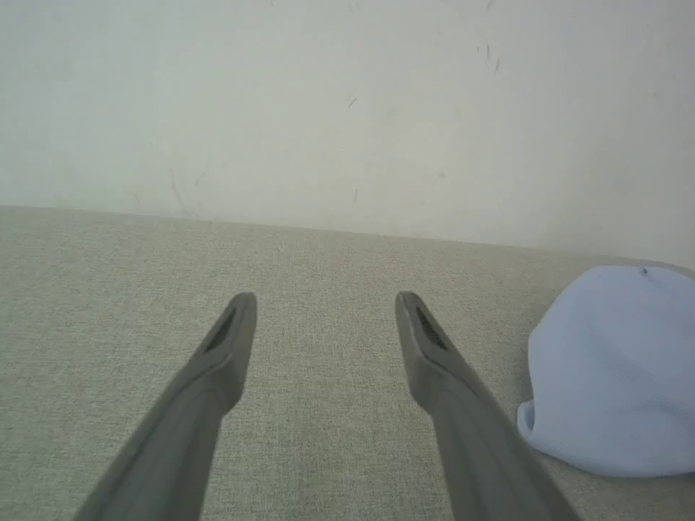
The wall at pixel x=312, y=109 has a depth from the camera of 0.466 m.
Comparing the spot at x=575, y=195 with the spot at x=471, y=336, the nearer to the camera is the spot at x=471, y=336.
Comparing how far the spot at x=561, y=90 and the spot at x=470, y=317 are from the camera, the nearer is the spot at x=470, y=317.
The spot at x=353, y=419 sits 0.201 m from the camera.
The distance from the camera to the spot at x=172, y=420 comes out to 0.063 m.
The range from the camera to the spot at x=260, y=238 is 0.363 m.
